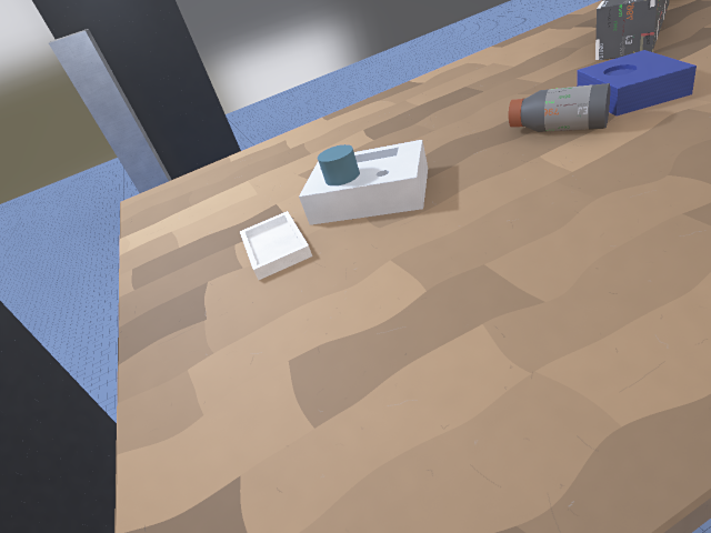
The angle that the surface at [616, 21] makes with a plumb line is 0 deg.
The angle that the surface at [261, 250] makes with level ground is 0 deg.
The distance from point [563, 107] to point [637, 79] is 3.5 inches.
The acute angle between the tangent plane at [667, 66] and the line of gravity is 90 deg.
